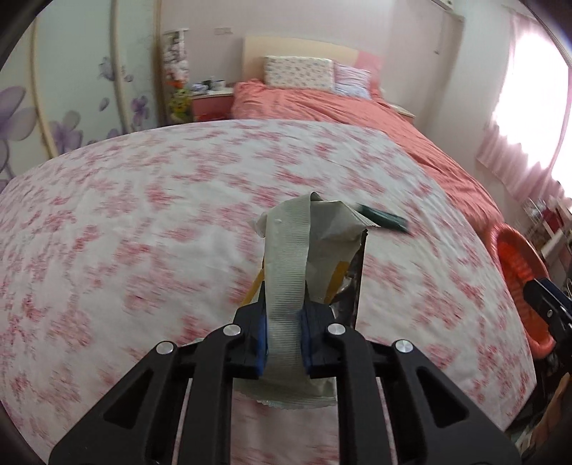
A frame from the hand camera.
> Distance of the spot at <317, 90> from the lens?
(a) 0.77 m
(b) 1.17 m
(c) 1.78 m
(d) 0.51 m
c
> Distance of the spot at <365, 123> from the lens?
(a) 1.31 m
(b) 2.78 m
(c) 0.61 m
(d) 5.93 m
a
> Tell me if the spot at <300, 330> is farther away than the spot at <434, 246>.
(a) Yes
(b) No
b
